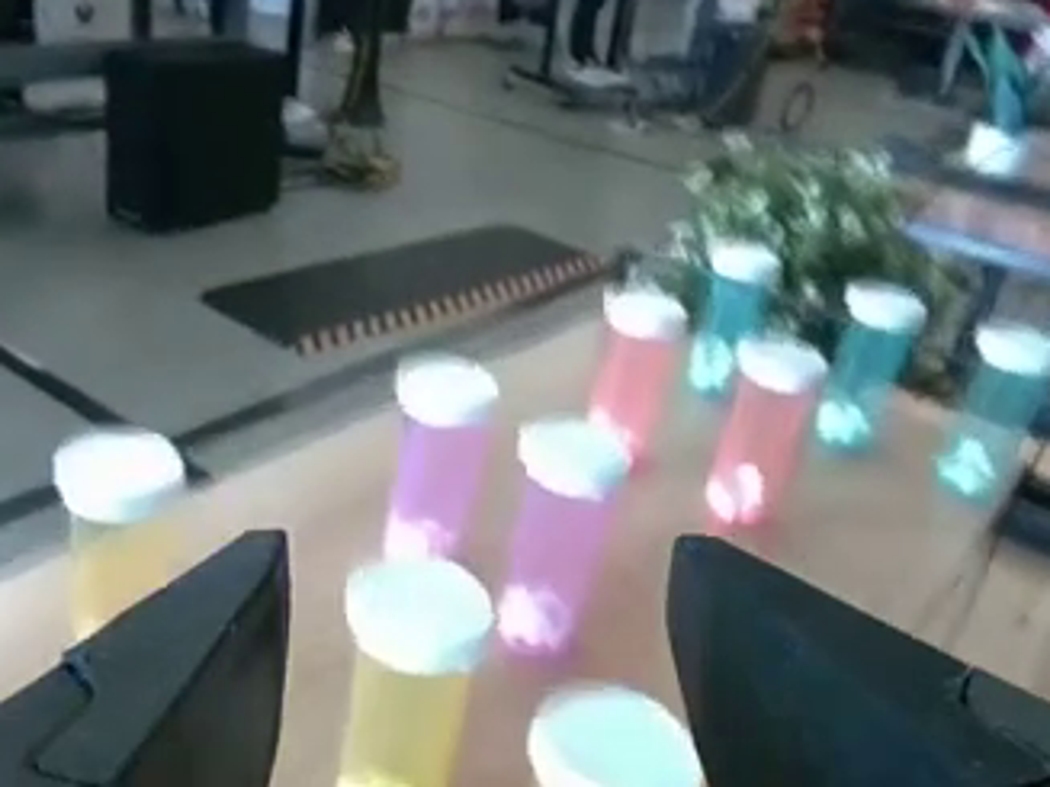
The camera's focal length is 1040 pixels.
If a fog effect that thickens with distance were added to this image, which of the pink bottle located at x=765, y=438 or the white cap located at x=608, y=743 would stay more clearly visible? the white cap
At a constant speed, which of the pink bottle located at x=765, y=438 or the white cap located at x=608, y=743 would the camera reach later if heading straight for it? the pink bottle
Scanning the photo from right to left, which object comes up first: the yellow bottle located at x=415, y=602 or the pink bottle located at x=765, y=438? the pink bottle
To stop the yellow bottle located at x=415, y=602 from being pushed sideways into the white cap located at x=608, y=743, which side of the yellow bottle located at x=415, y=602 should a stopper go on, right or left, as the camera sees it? right
